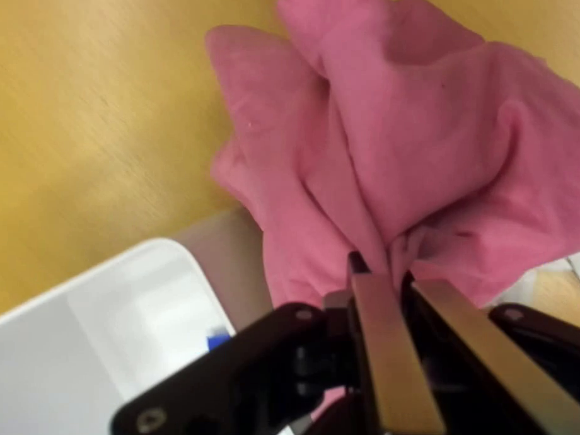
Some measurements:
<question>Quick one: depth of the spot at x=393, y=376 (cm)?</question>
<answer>8.8cm</answer>
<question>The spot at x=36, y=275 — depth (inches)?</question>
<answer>22.3in</answer>
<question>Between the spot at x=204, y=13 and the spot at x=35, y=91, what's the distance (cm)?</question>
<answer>21.2cm</answer>
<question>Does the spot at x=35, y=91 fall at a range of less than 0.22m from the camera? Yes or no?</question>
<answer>no</answer>
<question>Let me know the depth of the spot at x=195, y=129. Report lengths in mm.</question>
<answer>459mm</answer>
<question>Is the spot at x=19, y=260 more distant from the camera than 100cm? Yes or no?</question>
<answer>no</answer>
